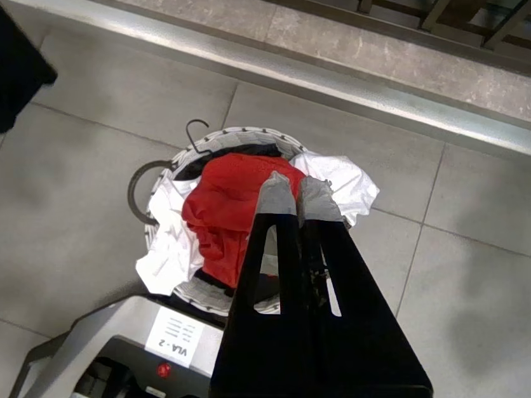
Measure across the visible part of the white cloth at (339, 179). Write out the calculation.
True span ≈ 15.2 cm
Endpoints: (313, 152), (369, 210)
Span in the image = √((369 - 313)² + (210 - 152)²) = 81 px
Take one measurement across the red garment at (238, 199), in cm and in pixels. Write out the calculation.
True span ≈ 21.1 cm
Endpoints: (201, 254), (267, 156)
Span in the image = √((267 - 201)² + (254 - 156)²) = 118 px
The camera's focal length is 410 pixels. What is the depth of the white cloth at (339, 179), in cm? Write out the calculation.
Distance = focal length × true span / span in the image = 410 × 15.2 / 81 = 76.9 cm
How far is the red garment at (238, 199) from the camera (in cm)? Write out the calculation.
Distance = focal length × true span / span in the image = 410 × 21.1 / 118 = 73.3 cm
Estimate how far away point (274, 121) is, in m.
1.139
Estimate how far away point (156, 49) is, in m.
1.131
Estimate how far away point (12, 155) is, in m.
1.175
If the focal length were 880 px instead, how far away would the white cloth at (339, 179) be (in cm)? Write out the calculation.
Distance = focal length × true span / span in the image = 880 × 15.2 / 81 = 165.1 cm
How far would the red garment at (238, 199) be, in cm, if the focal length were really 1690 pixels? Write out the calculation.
Distance = focal length × true span / span in the image = 1690 × 21.1 / 118 = 302.2 cm
